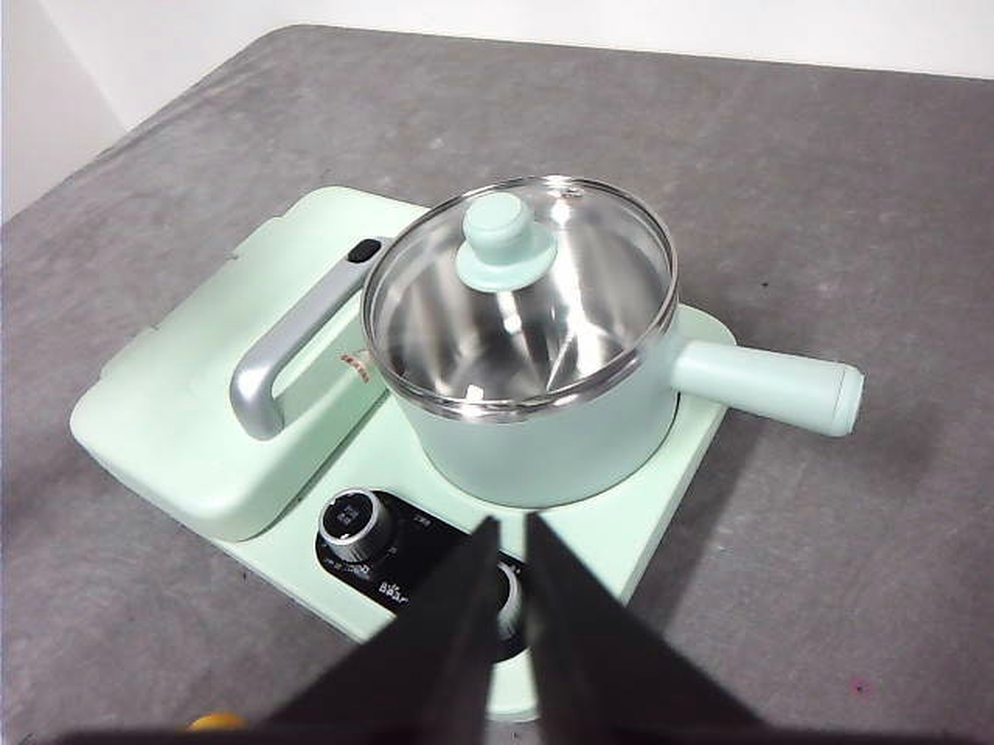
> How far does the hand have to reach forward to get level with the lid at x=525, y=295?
20.8 cm
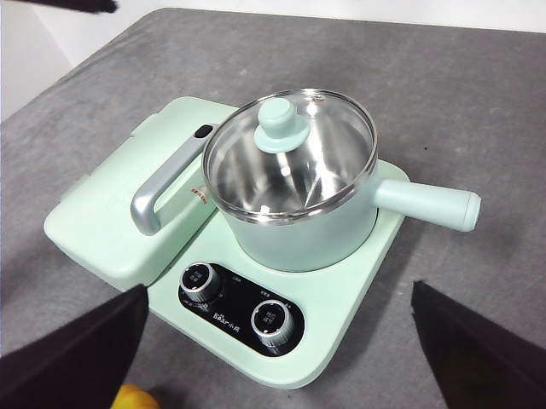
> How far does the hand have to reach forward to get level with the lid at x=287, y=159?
20.9 cm
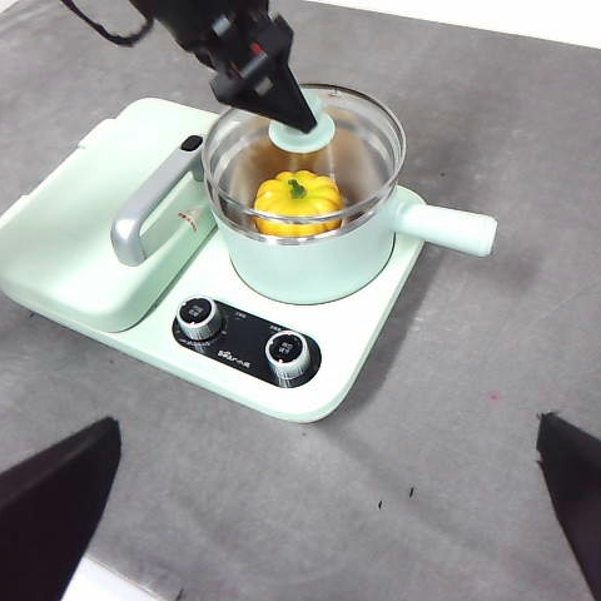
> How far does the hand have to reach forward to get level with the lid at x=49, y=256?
36.6 cm
